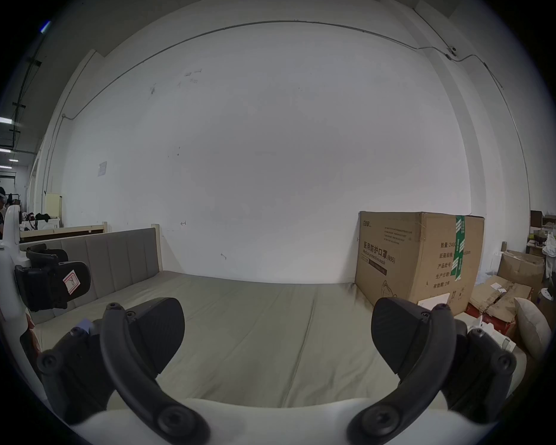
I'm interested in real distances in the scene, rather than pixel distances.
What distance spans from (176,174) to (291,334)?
131.8 centimetres

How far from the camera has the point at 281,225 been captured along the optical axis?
111.2cm

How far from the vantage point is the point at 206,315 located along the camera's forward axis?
2.161ft

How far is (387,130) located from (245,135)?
1098mm

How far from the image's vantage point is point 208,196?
1.13m

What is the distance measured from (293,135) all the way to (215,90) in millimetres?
826

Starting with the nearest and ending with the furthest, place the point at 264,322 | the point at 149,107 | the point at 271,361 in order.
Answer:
the point at 271,361
the point at 264,322
the point at 149,107

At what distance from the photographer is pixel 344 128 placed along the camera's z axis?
3.407 ft

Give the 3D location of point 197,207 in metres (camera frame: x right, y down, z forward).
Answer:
(-0.593, -0.111, 1.144)

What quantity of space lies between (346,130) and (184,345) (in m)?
1.51

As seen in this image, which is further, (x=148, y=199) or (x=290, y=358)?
(x=148, y=199)

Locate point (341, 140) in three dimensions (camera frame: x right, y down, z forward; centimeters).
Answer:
(44.8, -57.6, 104.8)

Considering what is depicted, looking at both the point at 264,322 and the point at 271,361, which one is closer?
the point at 271,361

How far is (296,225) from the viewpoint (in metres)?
1.11

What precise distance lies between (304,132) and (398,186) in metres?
0.79

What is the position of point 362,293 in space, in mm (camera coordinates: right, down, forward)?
(525, 439, 908)

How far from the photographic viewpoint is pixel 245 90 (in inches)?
42.23

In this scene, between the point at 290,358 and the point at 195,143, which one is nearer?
the point at 290,358

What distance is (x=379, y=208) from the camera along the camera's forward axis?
3.423 ft

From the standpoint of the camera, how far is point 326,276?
1107 mm

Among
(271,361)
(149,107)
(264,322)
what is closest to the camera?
(271,361)

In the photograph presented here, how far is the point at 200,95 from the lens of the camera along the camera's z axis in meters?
1.10

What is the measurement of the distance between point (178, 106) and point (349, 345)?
2015 mm
